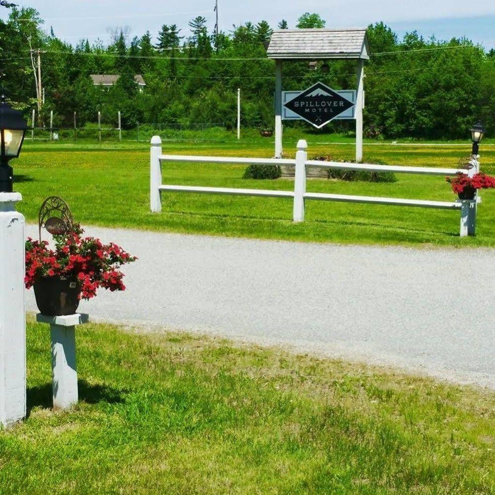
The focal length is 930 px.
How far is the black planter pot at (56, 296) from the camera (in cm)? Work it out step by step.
Edges: (34, 292), (80, 292)
Physical size ≈ 25.6 cm
Size in pixels = 80 − 34 = 46 px
Depth = focal length × physical size ÷ size in pixels = 930 × 25.6 ÷ 46 = 517.6 cm
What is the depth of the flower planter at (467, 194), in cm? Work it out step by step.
Edges: (456, 194), (476, 194)
Physical size ≈ 27.7 cm
Size in pixels = 476 − 456 = 20 px
Depth = focal length × physical size ÷ size in pixels = 930 × 27.7 ÷ 20 = 1288.0 cm
